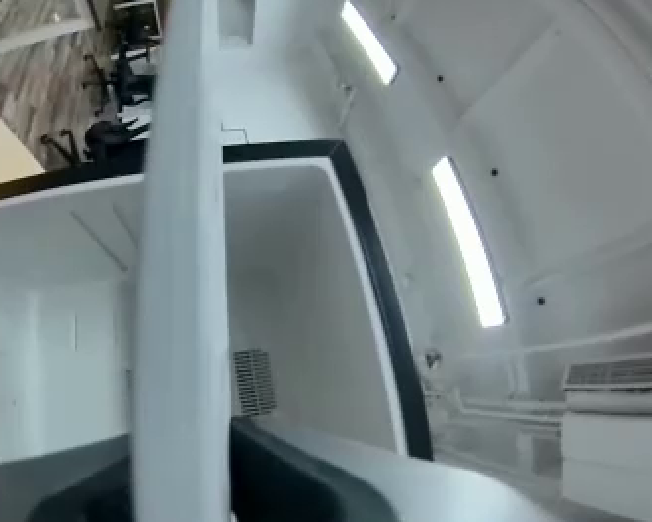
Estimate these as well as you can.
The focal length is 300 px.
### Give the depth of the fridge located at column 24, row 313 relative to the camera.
27 cm

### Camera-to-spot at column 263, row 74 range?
397 cm

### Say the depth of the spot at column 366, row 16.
317 cm

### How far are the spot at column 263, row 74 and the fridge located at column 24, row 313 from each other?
468 cm

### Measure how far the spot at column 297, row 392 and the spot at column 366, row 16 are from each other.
421 cm

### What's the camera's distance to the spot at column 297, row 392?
38 cm

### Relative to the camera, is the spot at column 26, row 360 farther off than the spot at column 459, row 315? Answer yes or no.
no

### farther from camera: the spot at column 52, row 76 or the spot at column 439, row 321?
the spot at column 439, row 321

